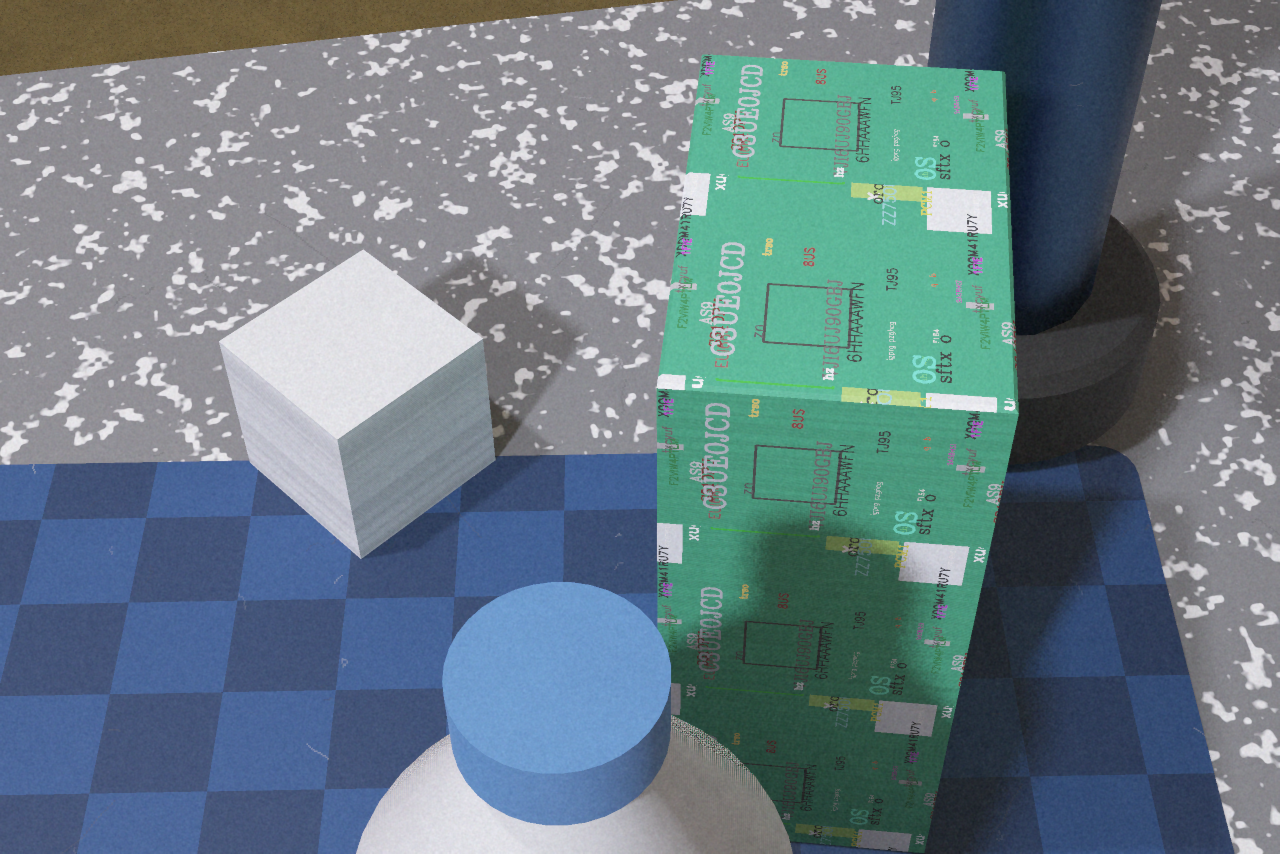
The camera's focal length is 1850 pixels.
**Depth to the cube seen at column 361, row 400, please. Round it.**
0.47 m

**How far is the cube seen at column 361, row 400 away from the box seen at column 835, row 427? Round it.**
0.18 m

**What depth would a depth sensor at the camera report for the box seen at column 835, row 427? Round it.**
0.33 m

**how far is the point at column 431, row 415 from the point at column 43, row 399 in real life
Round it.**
0.13 m

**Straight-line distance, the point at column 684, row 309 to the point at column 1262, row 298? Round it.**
0.29 m

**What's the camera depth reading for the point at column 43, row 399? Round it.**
0.54 m

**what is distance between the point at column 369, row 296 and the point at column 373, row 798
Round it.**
0.13 m

